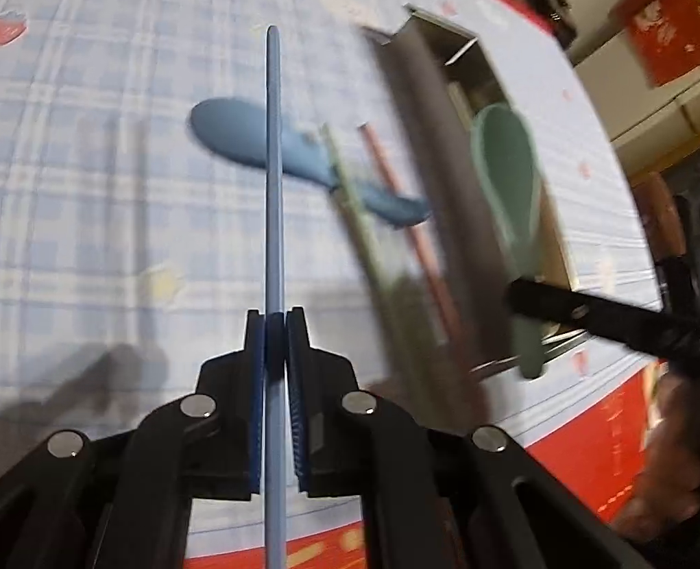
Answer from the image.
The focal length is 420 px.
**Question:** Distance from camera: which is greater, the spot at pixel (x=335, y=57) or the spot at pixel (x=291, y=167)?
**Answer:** The spot at pixel (x=335, y=57).

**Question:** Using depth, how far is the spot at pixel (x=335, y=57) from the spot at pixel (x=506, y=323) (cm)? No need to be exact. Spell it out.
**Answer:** Twenty-two centimetres.

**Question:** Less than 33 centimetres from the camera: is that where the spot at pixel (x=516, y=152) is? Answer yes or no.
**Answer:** Yes.

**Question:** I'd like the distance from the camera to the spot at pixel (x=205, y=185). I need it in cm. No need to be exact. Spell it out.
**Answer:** Nineteen centimetres.

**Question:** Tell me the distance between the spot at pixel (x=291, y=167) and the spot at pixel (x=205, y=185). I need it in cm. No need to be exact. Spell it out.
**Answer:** Five centimetres.

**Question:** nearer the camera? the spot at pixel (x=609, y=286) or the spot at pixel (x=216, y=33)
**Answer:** The spot at pixel (x=216, y=33).

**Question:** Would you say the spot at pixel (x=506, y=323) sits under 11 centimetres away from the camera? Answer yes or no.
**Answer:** No.

